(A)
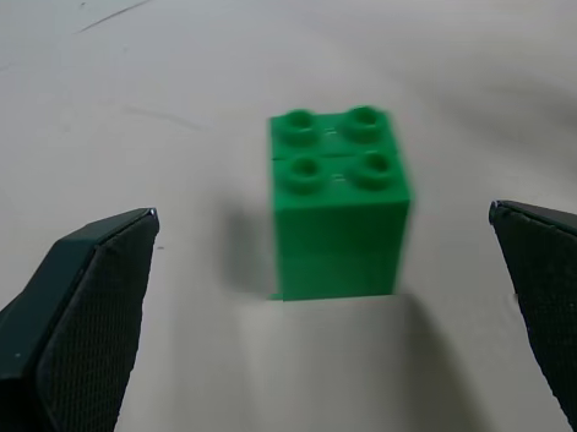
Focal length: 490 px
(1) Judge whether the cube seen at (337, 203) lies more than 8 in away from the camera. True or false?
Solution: False.
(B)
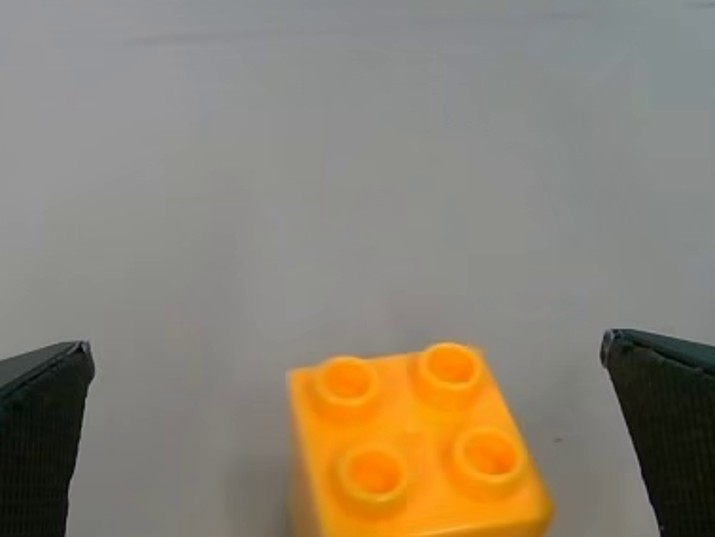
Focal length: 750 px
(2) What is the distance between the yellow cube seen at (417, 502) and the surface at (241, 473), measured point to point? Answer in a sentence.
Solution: Measured point to point, the yellow cube seen at (417, 502) and the surface at (241, 473) are 1.7 in apart.
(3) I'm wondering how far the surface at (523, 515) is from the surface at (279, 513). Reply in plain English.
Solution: Straight-line distance, the surface at (279, 513) to the surface at (523, 515): 1.9 in.
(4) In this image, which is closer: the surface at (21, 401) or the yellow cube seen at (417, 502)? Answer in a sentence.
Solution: Of the surface at (21, 401) and the yellow cube seen at (417, 502), the one in front from the camera's view is the surface at (21, 401).
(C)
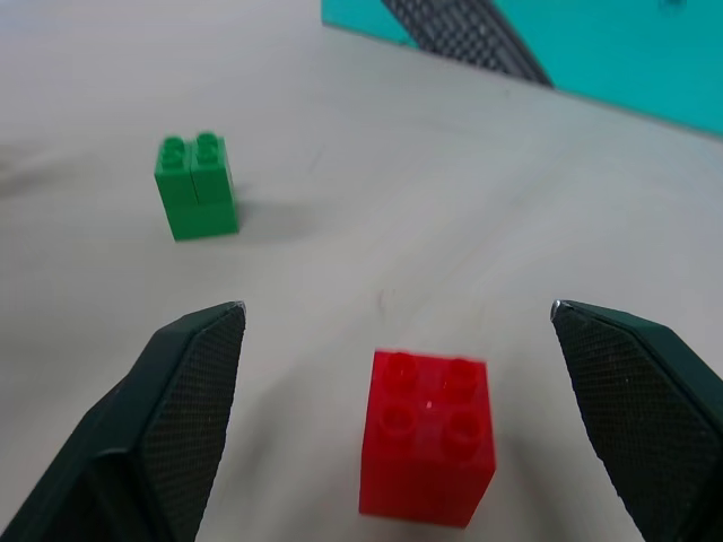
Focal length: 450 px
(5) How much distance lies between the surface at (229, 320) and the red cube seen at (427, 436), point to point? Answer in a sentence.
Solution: The segment joining the surface at (229, 320) and the red cube seen at (427, 436) has a length of 1.9 in.
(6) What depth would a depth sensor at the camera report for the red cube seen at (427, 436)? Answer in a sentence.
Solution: The camera is separated from the red cube seen at (427, 436) by 3.7 in.
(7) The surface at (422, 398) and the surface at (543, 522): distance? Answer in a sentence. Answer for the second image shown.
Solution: Between the surface at (422, 398) and the surface at (543, 522), the distance is 1.0 in.
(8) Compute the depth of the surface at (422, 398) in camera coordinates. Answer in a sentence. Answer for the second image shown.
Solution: Along the camera's viewing axis, the surface at (422, 398) is 4.6 in out.
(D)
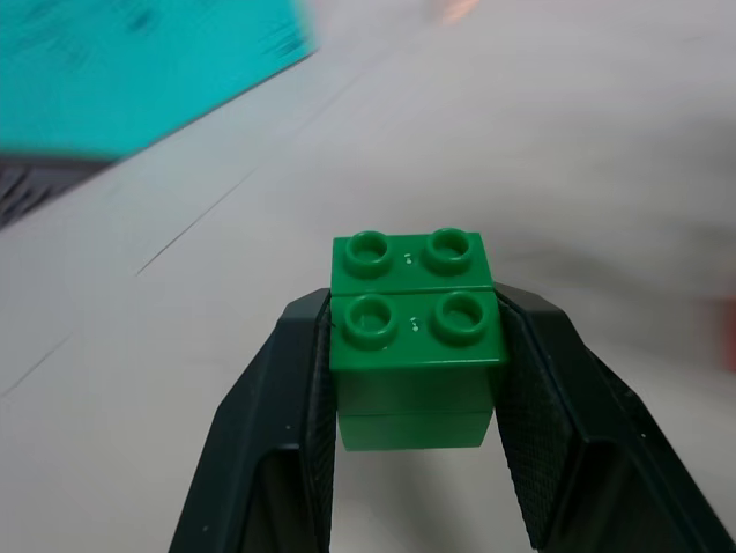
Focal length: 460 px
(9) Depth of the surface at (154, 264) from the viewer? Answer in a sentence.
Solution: Measured from the camera, the surface at (154, 264) is 10.1 in away.
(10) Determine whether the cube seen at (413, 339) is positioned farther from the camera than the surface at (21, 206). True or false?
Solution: False.
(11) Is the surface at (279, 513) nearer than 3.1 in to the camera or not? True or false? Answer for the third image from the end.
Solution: False.
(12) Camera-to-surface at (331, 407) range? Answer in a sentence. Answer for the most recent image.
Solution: From the look of it, the surface at (331, 407) is 3.0 in from the camera.
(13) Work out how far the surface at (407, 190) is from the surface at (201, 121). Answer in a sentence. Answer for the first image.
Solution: The surface at (407, 190) and the surface at (201, 121) sit about 4.1 in from each other.
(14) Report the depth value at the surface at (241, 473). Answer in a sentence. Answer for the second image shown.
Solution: Seen from the camera, the surface at (241, 473) lies at a depth of 5.3 in.
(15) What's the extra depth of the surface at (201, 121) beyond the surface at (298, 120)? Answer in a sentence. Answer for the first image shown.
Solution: Behind the surface at (298, 120), at a greater camera distance, sits the surface at (201, 121), by 2.6 in.
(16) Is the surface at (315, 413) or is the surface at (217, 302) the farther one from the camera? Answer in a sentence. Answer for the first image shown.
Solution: Of the surface at (315, 413) and the surface at (217, 302), the one sitting further away is the surface at (217, 302).
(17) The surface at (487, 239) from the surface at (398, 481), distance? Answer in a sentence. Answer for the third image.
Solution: The vector from the surface at (487, 239) to the surface at (398, 481) has a length of 5.4 in.
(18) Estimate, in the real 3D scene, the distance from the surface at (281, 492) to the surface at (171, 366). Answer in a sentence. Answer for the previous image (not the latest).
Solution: The surface at (281, 492) and the surface at (171, 366) sit about 2.5 in from each other.
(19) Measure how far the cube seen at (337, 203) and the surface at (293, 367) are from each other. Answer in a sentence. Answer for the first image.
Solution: The straight-line distance between the cube seen at (337, 203) and the surface at (293, 367) is 1.7 in.
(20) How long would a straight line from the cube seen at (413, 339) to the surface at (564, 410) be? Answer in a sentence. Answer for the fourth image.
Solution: A string stretched from the cube seen at (413, 339) to the surface at (564, 410) would measure 1.1 in.
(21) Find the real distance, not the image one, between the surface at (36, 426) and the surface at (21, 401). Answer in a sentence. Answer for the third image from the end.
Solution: In the real scene, the surface at (36, 426) and the surface at (21, 401) are separated by 0.2 in, point to point.
